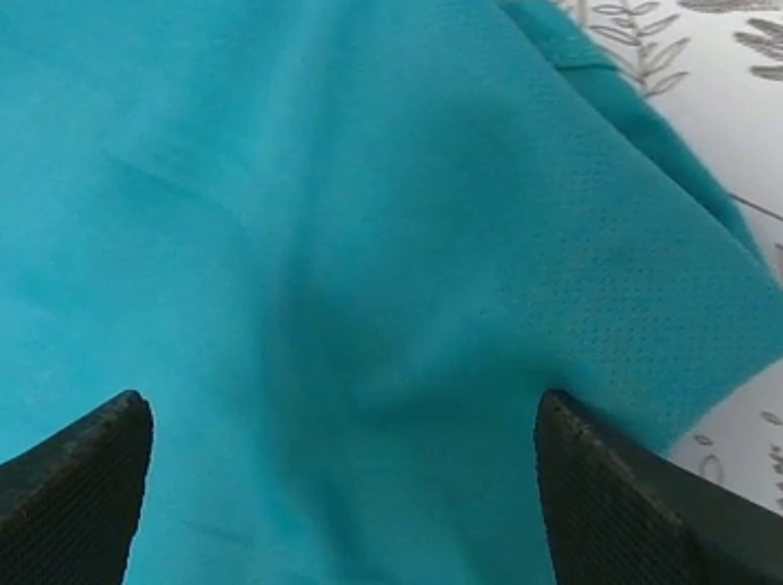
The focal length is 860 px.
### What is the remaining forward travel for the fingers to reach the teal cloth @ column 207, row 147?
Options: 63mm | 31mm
63mm

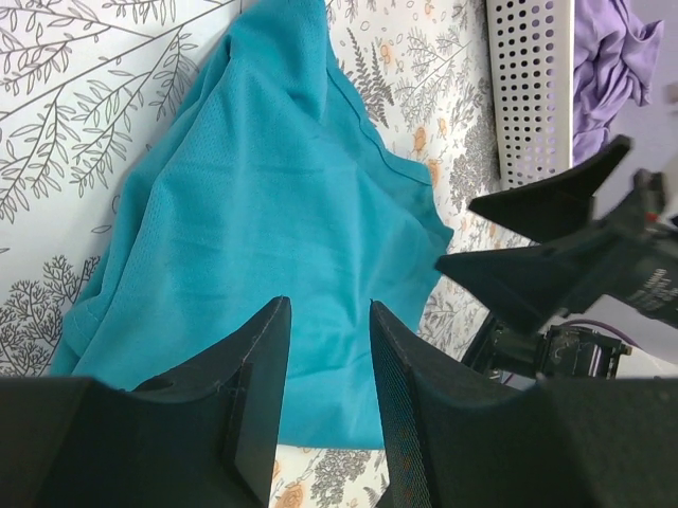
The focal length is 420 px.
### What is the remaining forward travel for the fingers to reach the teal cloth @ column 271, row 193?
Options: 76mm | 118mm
76mm

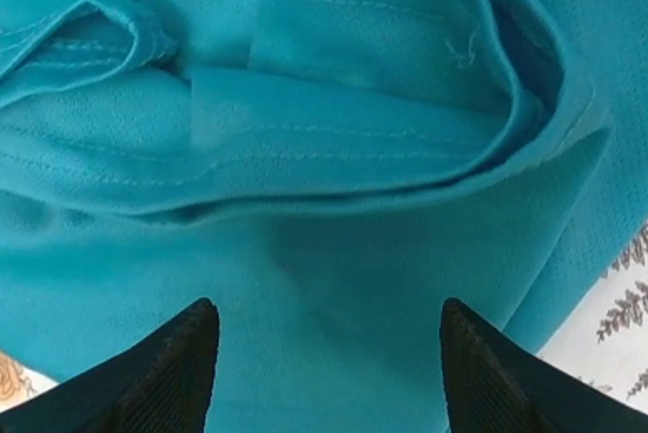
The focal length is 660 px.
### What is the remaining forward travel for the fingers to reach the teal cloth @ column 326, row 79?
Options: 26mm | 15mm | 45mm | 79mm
45mm

